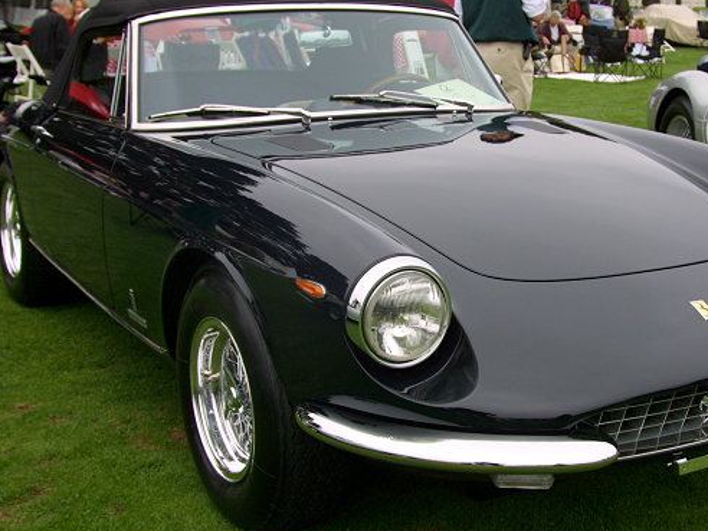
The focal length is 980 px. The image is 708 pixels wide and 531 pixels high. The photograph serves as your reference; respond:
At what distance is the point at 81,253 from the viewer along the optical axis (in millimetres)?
3880

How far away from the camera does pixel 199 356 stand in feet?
9.62

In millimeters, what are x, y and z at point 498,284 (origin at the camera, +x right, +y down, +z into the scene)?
(359, 46, 2409)

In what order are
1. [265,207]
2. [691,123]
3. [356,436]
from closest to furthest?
[356,436]
[265,207]
[691,123]

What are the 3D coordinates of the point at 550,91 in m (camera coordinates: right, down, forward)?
(3.14, -2.79, 15.51)

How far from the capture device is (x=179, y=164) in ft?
10.1

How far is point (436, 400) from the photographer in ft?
7.22

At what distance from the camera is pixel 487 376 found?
2216 millimetres

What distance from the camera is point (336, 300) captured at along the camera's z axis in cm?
228

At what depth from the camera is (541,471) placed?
2118 mm

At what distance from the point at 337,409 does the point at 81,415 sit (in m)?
1.69

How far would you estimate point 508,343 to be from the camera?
7.46 feet

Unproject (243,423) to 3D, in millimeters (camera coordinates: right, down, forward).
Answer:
(-315, 456, 2847)

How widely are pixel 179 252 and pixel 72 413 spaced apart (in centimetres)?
110

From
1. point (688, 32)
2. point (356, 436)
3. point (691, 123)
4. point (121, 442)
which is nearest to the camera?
point (356, 436)

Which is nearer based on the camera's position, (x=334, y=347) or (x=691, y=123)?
(x=334, y=347)

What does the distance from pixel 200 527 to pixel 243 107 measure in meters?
1.43

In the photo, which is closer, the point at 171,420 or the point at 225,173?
the point at 225,173

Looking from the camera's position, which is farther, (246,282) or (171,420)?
(171,420)

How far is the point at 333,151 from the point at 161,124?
2.32ft

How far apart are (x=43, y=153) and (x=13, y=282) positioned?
1.10 meters

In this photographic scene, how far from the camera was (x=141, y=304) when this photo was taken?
3.31 m

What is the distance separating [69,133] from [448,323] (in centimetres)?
228
